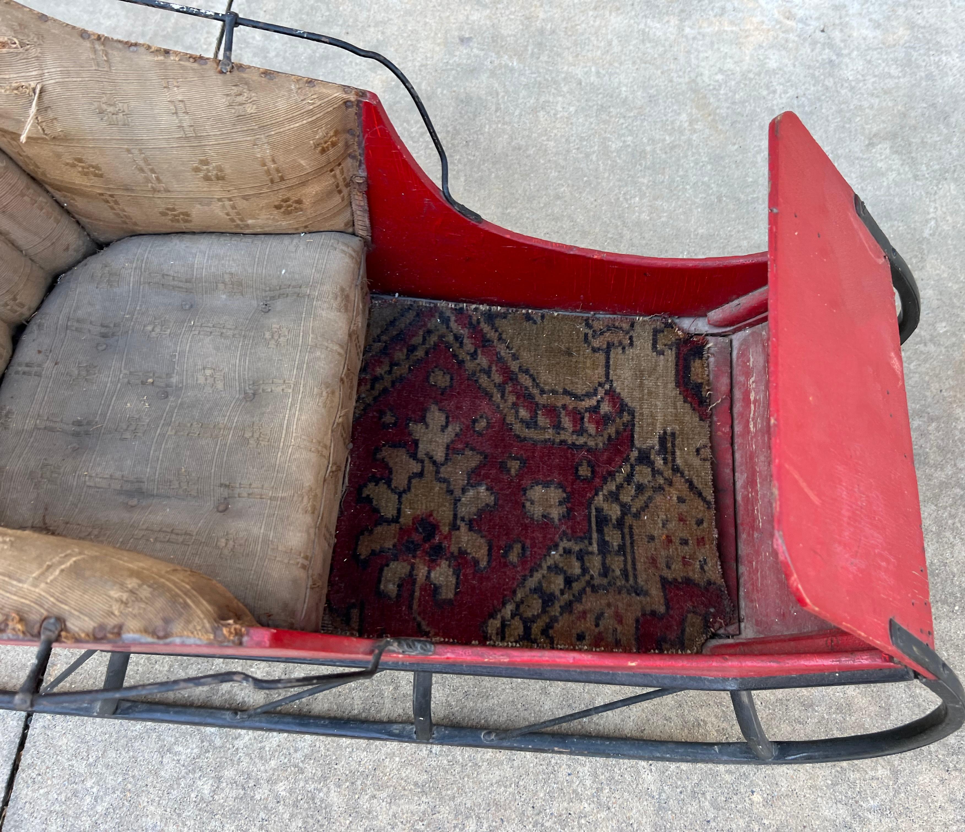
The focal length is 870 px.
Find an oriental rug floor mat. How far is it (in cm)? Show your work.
Location: (530, 482)
Edges: (353, 453), (712, 514)
Apparent size = sqrt((712 - 353)^2 + (514 - 453)^2) = 364 px
True size ≈ 35.0 cm
Distance from the camera = focal length * true size / apparent size = 870 * 35.0 / 364 = 83.7 cm
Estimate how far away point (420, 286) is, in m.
0.911
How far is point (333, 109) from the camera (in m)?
0.758
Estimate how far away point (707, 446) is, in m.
0.845
